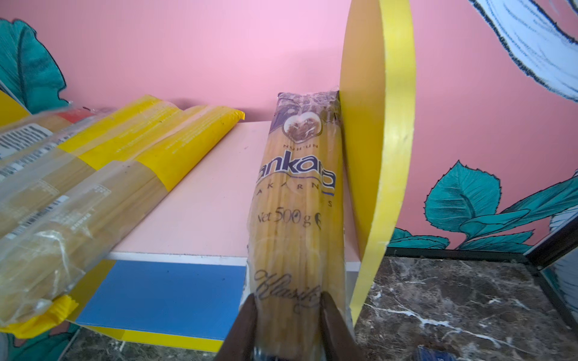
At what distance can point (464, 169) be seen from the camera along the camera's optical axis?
419 mm

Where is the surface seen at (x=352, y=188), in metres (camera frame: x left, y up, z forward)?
(-0.052, -0.002, 0.159)

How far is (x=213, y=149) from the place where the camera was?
0.826ft

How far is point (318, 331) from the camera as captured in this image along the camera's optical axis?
0.076 metres

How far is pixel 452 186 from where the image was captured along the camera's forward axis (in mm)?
448

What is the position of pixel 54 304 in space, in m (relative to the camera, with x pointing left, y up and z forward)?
(0.147, -0.069, 0.128)

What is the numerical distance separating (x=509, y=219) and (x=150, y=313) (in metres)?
0.815

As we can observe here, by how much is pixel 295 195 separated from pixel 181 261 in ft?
0.367

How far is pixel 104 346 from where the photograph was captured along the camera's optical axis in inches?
19.00

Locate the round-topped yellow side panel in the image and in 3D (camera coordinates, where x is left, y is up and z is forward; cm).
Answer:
(384,125), at (-4.2, 2.5, 8.7)

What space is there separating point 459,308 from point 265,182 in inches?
23.14

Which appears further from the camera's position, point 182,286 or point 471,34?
point 182,286

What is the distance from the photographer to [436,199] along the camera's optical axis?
0.476m

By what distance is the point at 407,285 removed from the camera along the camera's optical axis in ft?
1.656

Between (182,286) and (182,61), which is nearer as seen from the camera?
(182,61)

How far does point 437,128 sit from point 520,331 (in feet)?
1.447

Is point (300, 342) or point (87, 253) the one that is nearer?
point (300, 342)

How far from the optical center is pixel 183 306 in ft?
1.273
